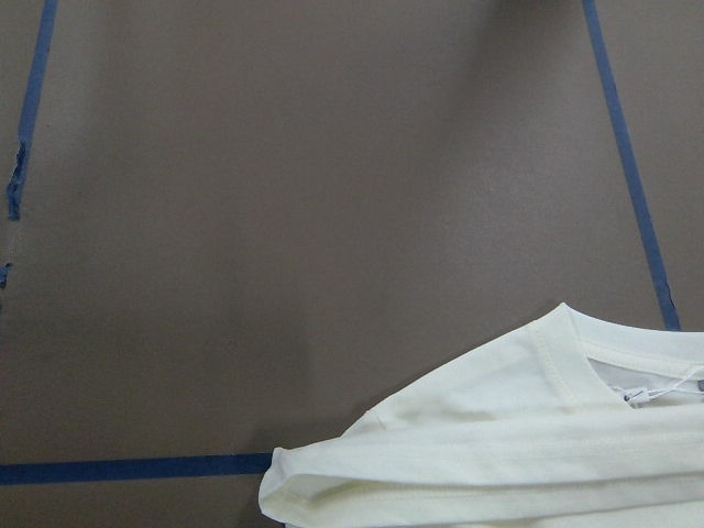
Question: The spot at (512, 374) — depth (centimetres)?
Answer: 29.1 cm

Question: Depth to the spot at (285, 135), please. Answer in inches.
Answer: 13.3 in

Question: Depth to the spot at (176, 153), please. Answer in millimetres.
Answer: 328 mm

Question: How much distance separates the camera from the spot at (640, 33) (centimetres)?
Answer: 38.5 cm

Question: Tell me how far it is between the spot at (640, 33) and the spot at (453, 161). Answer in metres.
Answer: 0.191 m

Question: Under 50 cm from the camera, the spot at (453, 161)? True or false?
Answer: true

